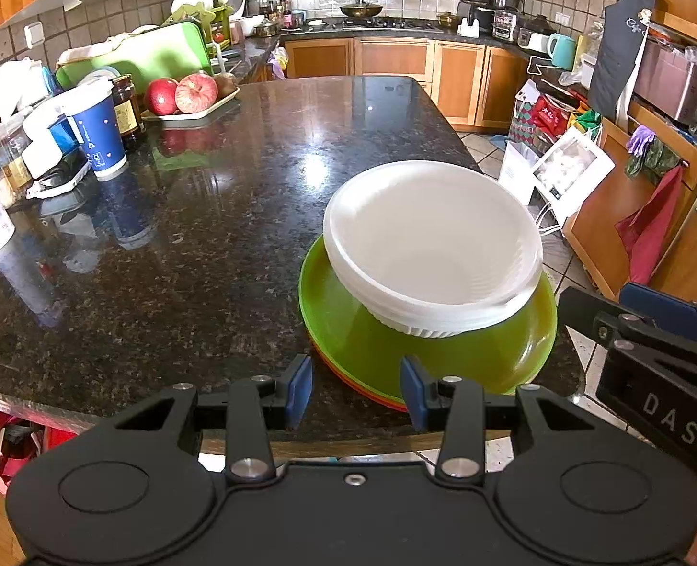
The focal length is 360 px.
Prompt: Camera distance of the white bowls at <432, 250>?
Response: Somewhere near 25 cm.

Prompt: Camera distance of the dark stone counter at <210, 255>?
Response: Somewhere near 32 cm.

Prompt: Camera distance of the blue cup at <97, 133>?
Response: Somewhere near 40 cm.

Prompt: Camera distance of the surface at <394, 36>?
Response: Somewhere near 209 cm.

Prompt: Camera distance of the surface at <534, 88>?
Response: Somewhere near 197 cm.

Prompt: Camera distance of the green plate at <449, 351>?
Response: Somewhere near 24 cm.

